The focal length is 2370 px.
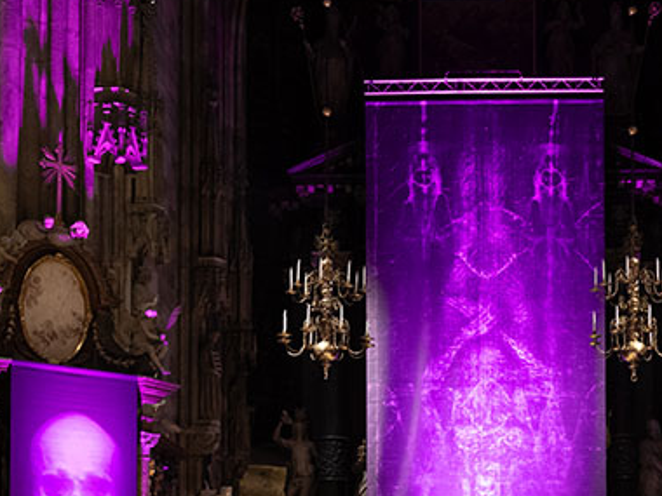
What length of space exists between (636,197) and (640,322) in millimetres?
13619

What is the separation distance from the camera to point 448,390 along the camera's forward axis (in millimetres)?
36749

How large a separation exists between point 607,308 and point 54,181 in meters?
15.1

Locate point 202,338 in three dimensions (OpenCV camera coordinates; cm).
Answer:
(-194, 137, 3615)

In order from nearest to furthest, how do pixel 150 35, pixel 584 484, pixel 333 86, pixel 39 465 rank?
1. pixel 39 465
2. pixel 150 35
3. pixel 584 484
4. pixel 333 86

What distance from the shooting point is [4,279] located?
79.4 ft

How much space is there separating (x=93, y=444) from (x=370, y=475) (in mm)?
11503

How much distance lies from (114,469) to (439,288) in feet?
39.5

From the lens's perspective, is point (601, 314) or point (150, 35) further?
point (601, 314)

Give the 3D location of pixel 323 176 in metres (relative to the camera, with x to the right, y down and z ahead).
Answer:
(-0.14, -1.27, 42.19)

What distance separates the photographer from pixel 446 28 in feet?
146

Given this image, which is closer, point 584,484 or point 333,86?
point 584,484

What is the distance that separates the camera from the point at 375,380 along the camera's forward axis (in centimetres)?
3692

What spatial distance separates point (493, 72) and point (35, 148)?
56.5 feet

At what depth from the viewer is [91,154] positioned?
86.3ft

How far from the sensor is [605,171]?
41529 millimetres

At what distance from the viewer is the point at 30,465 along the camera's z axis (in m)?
24.5

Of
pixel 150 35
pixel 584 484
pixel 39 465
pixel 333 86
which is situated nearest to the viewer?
pixel 39 465

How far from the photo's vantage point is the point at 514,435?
3640 centimetres

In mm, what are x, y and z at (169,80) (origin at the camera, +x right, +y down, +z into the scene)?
(-2331, -2422, 34476)

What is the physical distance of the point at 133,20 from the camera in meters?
28.8

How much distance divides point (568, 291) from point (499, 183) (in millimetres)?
2037
